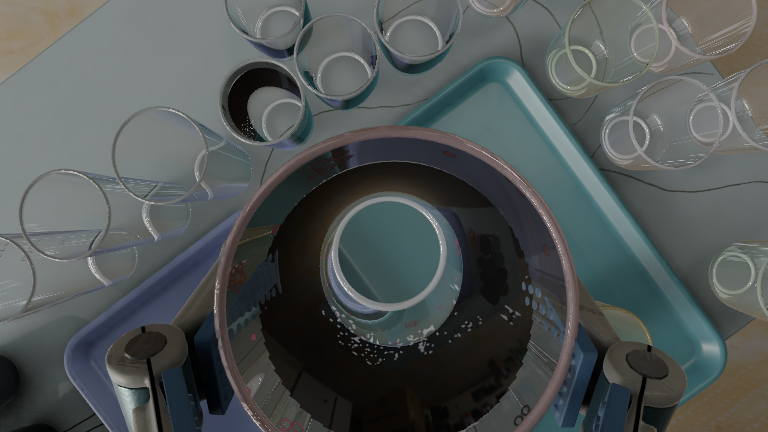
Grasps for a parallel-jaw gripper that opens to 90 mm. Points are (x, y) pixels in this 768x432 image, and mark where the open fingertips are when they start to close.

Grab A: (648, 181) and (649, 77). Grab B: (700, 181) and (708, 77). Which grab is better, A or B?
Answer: A

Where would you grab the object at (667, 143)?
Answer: [[650, 76], [674, 176]]

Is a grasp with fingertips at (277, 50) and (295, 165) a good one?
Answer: Yes

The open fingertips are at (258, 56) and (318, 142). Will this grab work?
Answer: Yes

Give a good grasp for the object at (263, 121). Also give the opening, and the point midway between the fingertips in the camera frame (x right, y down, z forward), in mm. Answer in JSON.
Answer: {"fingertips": [[219, 82], [330, 100]], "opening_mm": 87, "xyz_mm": [-84, -97, 358]}

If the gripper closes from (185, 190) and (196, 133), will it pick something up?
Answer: No

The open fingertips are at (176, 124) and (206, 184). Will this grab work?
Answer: No

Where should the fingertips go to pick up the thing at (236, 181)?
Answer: [[185, 217], [196, 106]]

